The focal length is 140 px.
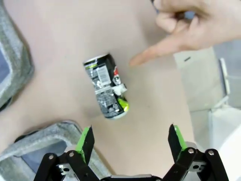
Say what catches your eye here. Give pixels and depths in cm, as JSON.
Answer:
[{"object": "crushed dark-silver can", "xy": [106, 91], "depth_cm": 22.6}]

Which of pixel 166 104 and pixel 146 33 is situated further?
pixel 166 104

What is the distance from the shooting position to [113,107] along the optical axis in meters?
0.231

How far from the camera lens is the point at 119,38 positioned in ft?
0.823

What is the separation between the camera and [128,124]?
28.8 centimetres

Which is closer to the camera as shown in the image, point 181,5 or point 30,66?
point 181,5

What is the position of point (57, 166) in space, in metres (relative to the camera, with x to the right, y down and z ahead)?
(-0.047, 0.052, 0.081)

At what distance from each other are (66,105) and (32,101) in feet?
0.248

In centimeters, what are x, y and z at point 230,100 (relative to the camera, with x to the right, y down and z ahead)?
(144.5, 9.0, 142.3)

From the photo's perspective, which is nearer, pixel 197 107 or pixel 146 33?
pixel 146 33

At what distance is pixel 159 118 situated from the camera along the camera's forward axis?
30.1cm

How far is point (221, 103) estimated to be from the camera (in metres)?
1.467

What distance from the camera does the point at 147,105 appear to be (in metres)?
0.288

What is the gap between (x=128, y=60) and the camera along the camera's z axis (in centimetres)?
26.3

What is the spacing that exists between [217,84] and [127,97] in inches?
64.99

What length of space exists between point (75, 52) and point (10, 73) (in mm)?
126

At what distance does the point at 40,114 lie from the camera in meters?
0.248

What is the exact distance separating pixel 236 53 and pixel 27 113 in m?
1.909
